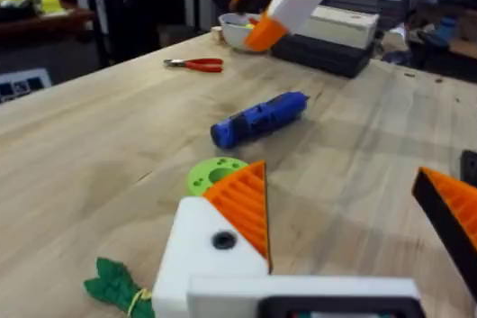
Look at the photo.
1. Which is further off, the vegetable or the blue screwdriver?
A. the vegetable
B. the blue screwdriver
B
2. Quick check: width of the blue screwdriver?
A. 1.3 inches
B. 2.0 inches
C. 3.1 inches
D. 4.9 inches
B
